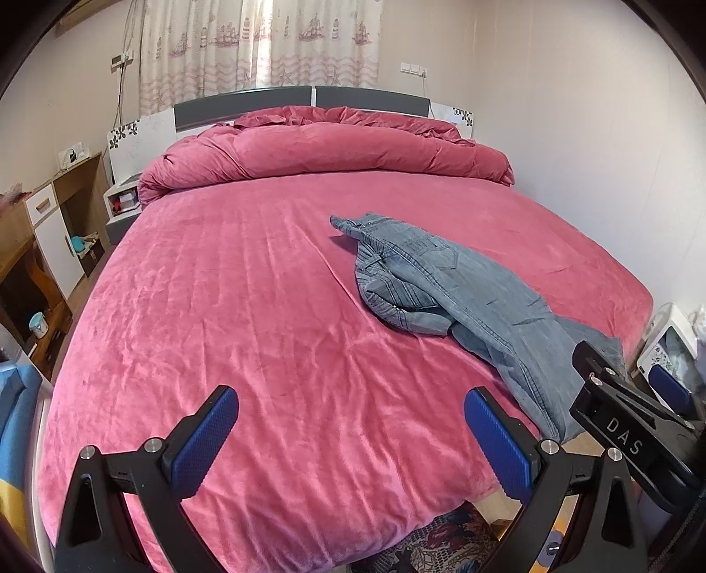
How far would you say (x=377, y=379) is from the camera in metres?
0.328

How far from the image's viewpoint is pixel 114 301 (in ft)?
1.269

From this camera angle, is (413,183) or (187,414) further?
(413,183)

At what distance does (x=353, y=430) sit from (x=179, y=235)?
0.591 m

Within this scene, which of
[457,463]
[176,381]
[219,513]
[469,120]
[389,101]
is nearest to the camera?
[219,513]

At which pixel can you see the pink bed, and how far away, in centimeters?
[247,309], 38.9 centimeters

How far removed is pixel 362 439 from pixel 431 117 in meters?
2.381

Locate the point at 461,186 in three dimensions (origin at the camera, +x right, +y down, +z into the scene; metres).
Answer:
(0.457, -0.487, 0.966)

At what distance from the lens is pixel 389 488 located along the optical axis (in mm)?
231

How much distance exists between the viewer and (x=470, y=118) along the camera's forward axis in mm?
1879

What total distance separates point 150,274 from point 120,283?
0.087 meters

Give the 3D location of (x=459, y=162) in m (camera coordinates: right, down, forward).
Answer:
(0.498, -0.652, 1.043)

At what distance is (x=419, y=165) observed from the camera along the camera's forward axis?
1.000m

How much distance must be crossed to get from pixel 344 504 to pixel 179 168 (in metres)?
1.073

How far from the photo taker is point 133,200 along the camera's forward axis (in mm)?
1256

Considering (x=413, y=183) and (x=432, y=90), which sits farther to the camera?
(x=432, y=90)

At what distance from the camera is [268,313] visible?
0.387 metres

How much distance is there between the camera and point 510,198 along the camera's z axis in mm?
967

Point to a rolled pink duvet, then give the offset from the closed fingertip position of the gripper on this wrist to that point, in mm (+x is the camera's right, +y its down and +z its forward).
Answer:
(326, 150), offset (-83, -598, 738)
